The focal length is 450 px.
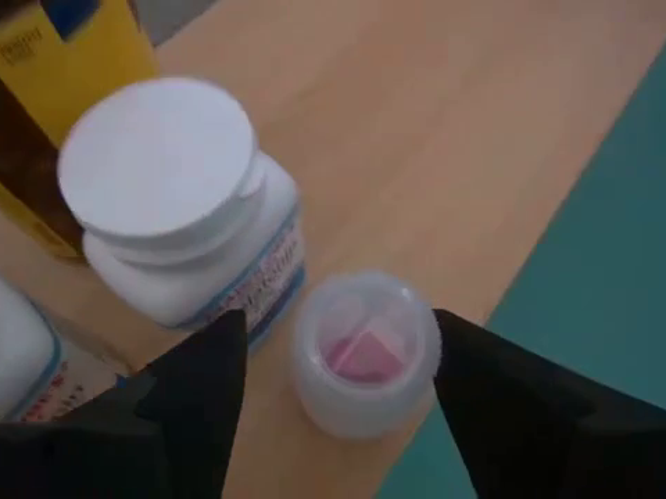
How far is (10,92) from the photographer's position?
96 mm

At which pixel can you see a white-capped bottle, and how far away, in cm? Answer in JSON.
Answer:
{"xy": [175, 208], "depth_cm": 8.2}

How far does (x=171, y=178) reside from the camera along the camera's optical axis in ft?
0.278

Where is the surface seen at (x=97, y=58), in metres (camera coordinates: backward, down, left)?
(-0.104, -0.046, 0.057)

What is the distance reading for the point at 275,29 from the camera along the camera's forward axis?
232 millimetres

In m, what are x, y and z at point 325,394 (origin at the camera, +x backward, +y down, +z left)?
(-0.100, 0.032, 0.002)

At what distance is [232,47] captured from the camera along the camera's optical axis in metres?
0.226

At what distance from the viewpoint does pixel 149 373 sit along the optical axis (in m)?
0.071

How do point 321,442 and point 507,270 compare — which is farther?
point 507,270

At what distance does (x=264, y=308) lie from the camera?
132mm

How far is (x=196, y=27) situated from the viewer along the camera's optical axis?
233 millimetres

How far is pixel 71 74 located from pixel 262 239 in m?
0.060

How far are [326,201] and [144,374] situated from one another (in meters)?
0.126

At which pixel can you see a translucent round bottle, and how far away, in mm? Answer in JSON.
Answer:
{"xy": [365, 351], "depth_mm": 100}

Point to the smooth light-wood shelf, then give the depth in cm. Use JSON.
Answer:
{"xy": [458, 153], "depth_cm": 19.7}

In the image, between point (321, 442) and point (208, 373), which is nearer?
point (208, 373)

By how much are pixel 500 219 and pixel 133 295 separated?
14.2 centimetres

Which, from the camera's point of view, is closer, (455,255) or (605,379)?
(455,255)

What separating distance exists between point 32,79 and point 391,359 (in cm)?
10.3

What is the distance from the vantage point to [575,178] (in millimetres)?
191
